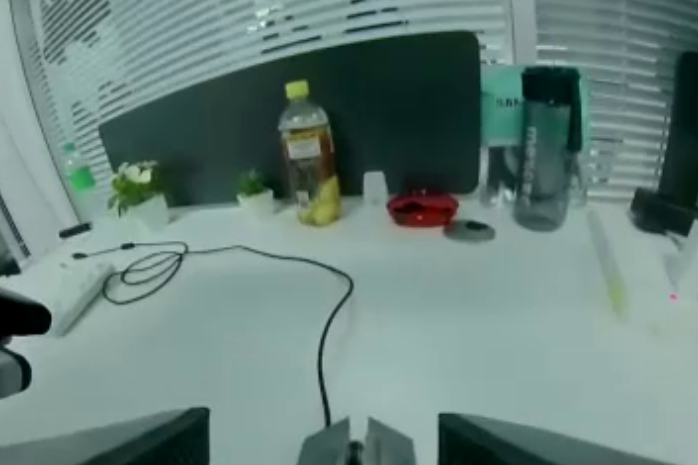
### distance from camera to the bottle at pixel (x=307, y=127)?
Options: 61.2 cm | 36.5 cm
36.5 cm

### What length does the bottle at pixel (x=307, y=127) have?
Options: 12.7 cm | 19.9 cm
19.9 cm

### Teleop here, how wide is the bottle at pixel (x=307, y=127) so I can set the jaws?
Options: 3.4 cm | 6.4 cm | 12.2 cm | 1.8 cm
6.4 cm

